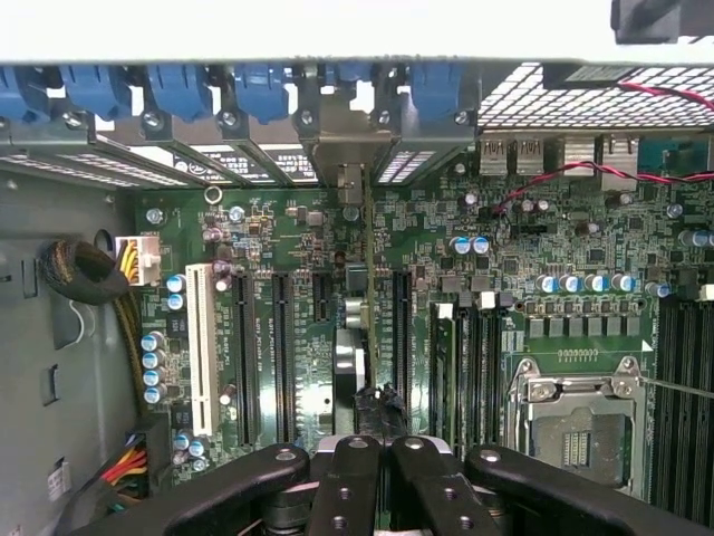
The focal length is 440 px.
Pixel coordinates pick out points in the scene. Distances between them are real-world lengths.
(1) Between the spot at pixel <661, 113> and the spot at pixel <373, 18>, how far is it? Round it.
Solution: 15 cm.
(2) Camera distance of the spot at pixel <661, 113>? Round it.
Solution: 17 cm.
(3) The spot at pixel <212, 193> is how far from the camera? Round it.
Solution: 22 cm.
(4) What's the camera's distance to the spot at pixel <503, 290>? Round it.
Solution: 23 cm.
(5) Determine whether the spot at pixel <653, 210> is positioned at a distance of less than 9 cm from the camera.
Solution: No.
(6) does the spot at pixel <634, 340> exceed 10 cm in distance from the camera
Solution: Yes.
